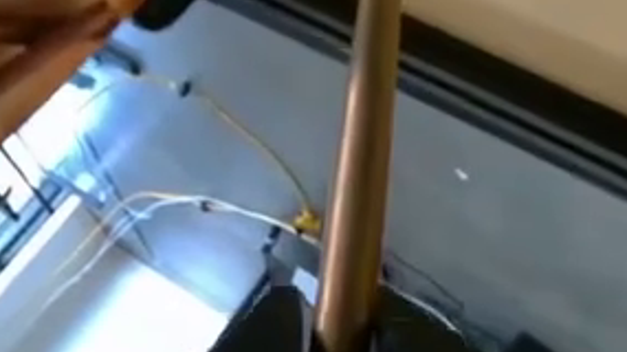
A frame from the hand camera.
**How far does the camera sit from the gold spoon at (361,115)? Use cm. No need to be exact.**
11 cm

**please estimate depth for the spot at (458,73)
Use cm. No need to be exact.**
34 cm

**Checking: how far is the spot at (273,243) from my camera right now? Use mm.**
3528 mm

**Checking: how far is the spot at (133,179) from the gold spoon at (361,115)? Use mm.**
4197 mm

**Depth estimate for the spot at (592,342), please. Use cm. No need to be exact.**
248 cm

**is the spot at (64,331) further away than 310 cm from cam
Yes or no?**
yes

